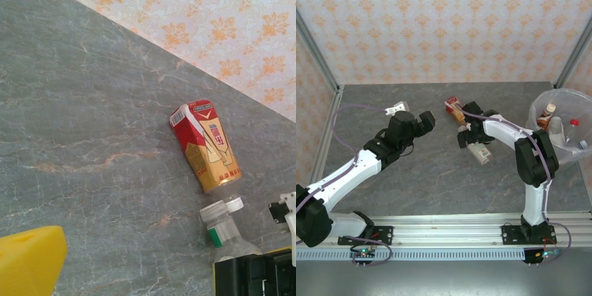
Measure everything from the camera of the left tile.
The range from the camera to the red-gold bottle at (x=205, y=145) is 36.4 centimeters.
The TCP must translate sideways to align with the red-gold bottle at (x=205, y=145), by 2.9 centimeters right.
